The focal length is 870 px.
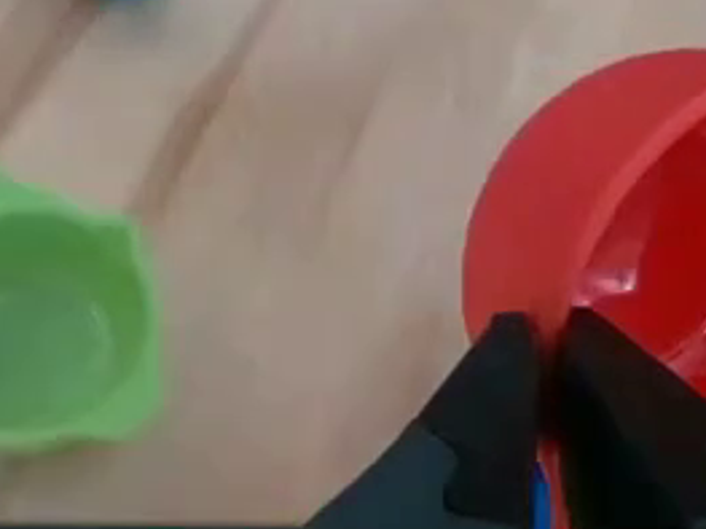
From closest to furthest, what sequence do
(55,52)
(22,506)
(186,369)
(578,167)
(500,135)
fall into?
(578,167) < (22,506) < (186,369) < (55,52) < (500,135)

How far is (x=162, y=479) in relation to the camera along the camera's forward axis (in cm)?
23.7

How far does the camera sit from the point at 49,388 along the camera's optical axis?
228 millimetres

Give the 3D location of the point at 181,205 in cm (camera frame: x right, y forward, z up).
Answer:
(-5.1, 26.8, 1.8)

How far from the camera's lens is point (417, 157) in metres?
0.309

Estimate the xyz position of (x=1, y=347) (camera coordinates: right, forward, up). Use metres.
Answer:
(-0.086, 0.229, -0.020)

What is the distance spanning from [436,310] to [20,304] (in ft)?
0.409

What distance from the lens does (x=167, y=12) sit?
0.961 ft

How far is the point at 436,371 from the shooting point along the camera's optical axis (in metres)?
0.279

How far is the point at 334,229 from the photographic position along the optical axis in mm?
284

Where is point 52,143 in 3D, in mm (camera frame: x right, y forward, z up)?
(-86, 260, 36)

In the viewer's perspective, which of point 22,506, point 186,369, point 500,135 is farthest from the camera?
point 500,135

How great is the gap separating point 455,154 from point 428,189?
0.81 inches

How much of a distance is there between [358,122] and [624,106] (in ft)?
0.650

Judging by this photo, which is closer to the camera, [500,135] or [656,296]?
[656,296]

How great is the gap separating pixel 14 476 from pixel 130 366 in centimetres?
4.2

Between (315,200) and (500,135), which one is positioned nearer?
(315,200)

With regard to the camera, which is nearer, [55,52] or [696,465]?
[696,465]

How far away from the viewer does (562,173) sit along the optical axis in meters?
0.111

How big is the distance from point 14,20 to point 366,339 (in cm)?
14.5

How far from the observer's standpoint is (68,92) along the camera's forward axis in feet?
0.882

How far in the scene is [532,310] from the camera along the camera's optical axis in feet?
0.340

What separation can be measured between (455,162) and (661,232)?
171 millimetres
